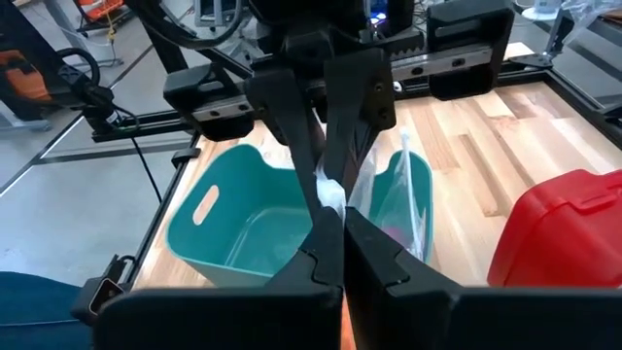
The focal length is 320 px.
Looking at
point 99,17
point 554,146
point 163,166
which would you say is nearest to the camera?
point 554,146

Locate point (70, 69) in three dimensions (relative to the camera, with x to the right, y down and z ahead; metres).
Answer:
(-0.508, -0.223, 0.663)

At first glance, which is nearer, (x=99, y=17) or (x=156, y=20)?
(x=156, y=20)

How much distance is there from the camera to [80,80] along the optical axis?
66.6 centimetres

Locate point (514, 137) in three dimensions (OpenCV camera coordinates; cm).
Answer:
(34.5, -6.2, 52.3)

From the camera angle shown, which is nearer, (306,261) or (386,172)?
(306,261)

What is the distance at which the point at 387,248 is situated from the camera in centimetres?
7.4

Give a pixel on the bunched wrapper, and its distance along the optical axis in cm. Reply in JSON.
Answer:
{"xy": [330, 190], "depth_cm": 13.0}

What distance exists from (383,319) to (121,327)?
46mm

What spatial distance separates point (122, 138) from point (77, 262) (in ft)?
3.84

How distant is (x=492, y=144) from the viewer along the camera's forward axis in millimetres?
519

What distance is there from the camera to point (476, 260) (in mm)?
382

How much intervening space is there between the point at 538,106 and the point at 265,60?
0.60 meters

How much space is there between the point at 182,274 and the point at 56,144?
2.77 metres

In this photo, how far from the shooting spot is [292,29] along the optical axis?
161mm

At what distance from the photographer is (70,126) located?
8.789 feet

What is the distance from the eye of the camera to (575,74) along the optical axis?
1881 mm

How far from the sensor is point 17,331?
0.40 m
